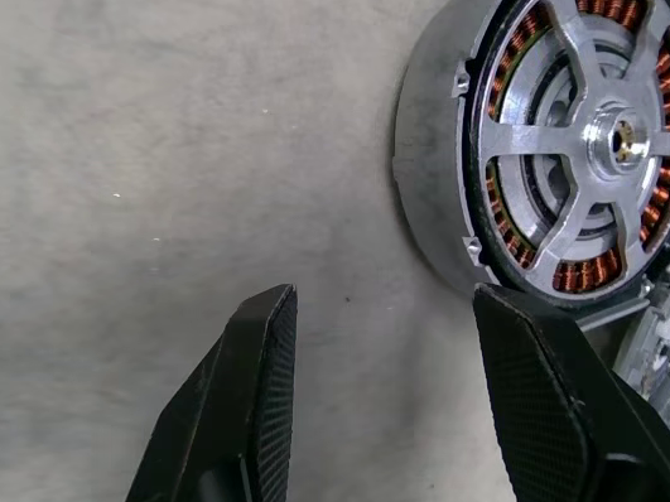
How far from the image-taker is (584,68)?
113mm

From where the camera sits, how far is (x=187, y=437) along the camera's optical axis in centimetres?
6.2

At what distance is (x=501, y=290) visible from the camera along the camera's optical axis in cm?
10.2

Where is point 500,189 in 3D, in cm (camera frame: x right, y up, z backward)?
(3.7, 1.4, -11.3)

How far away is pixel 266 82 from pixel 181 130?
0.021m

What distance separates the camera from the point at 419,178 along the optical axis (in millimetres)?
113

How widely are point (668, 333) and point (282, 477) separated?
135mm

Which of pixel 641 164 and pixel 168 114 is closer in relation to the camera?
pixel 168 114

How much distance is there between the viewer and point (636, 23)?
0.123m

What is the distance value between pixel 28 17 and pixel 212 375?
6.7 centimetres

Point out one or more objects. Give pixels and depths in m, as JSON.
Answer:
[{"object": "spoked rotor", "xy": [598, 146], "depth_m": 0.117}, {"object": "motor housing", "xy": [559, 134], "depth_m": 0.114}]

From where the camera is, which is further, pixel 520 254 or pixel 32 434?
pixel 520 254

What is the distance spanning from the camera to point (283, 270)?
11.2 cm

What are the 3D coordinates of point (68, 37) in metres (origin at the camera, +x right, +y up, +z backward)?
(-0.046, 0.037, -0.084)

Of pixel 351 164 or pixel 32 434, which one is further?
pixel 351 164

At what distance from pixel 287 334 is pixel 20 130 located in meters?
0.057

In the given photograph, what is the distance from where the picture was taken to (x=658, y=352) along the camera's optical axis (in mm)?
155

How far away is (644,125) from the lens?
0.410 feet
